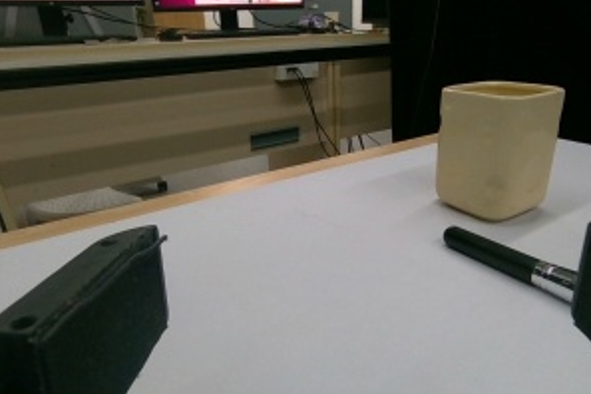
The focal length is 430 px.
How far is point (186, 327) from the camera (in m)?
0.253
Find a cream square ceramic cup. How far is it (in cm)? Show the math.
Position in the image: (500, 126)
Edges: (438, 143), (551, 156)
Apparent size = sqrt((551 - 438)^2 + (156 - 143)^2) = 114 px
True size ≈ 9.4 cm
Depth = focal length * true size / apparent size = 430 * 9.4 / 114 = 35.5 cm
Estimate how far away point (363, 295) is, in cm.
27.9
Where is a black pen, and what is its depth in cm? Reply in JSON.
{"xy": [534, 271], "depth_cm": 27.8}
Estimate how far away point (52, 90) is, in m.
1.181
